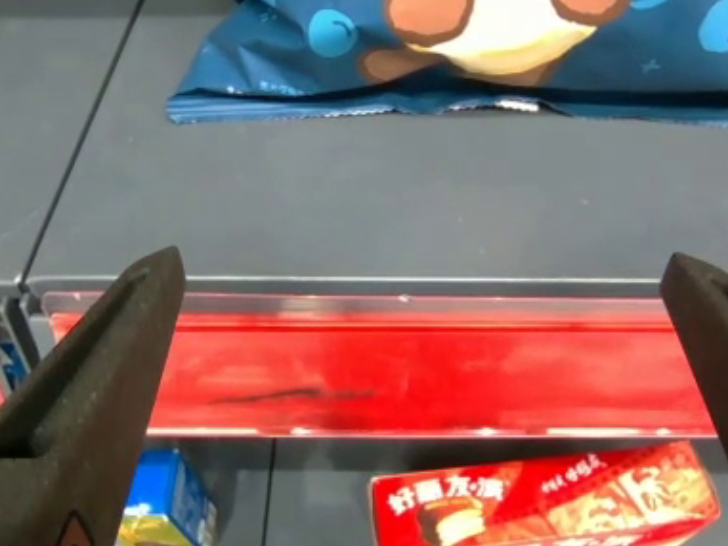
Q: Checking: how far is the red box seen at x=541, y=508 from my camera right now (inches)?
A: 17 in
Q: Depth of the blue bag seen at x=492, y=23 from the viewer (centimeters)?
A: 18 cm
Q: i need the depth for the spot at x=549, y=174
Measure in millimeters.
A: 197 mm
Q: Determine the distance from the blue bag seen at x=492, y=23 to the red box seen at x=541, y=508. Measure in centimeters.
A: 35 cm
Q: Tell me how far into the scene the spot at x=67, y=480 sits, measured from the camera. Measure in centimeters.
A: 8 cm
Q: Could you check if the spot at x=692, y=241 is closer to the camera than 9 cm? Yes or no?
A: no
